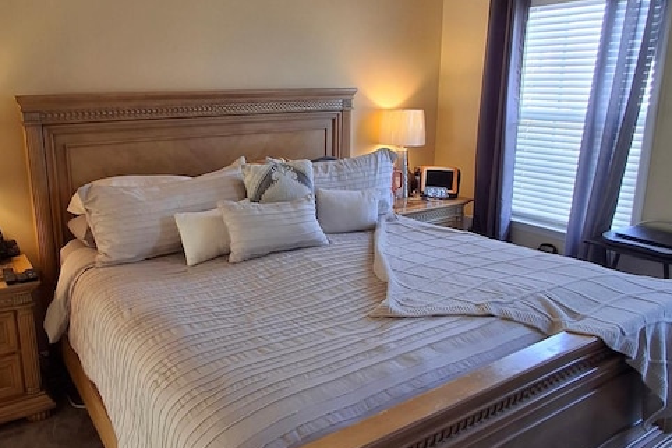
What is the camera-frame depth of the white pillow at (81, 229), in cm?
264.3
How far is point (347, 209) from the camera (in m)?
2.797
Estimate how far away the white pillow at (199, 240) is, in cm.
242.8
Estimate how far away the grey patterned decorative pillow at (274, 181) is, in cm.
267.4
